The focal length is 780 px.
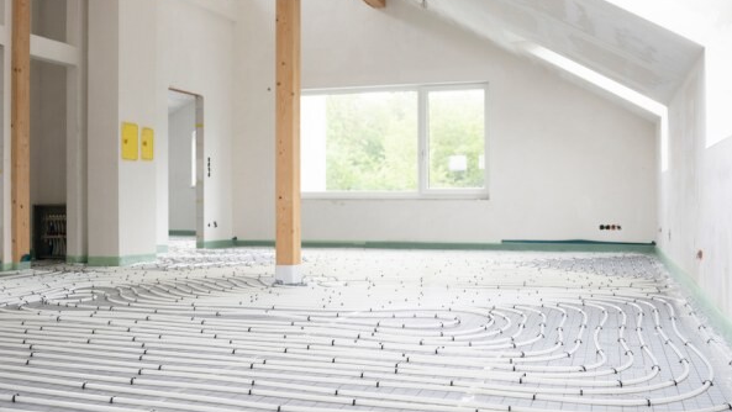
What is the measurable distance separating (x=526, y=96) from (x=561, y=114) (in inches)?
19.5

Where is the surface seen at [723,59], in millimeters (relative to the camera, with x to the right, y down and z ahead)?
(1848, -756, 4002)

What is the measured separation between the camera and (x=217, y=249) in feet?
34.7

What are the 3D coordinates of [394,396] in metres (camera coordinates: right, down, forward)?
(0.10, 0.66, 2.73)

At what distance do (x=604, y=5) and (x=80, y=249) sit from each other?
5.85 m

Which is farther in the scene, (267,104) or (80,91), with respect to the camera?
(267,104)

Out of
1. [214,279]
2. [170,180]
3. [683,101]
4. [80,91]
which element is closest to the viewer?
[683,101]

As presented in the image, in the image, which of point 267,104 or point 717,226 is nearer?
point 717,226

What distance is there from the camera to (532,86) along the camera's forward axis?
10.0 m

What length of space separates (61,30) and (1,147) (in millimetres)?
2148

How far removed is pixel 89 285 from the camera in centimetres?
608

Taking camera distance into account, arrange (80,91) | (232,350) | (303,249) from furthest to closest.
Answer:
(303,249) → (80,91) → (232,350)

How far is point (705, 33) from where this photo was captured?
3.96 m

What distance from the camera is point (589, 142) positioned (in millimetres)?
9913

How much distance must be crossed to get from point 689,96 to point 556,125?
16.3 ft

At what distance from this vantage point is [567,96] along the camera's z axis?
9912 mm

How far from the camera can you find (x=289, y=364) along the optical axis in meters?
3.29

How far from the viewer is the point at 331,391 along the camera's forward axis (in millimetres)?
2830

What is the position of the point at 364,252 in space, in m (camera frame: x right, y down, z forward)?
(-0.02, 0.60, 10.04)

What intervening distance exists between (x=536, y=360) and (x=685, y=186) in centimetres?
288

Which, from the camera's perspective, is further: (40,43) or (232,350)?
(40,43)

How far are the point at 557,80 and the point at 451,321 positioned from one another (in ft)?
20.7

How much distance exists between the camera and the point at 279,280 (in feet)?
20.2
